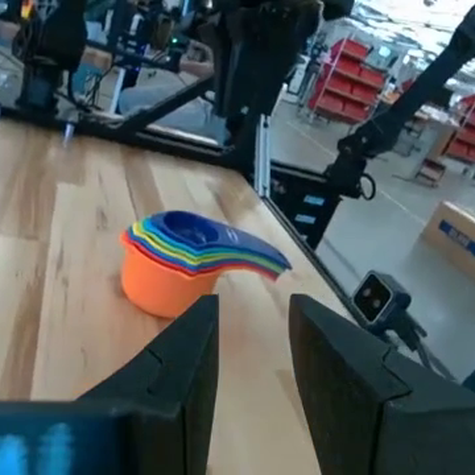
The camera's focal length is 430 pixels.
Tell me which way, left or right, the TCP should go for the orange cup. Answer: left
What's the remaining forward stroke to the orange cup? Answer: 21.1 cm more.
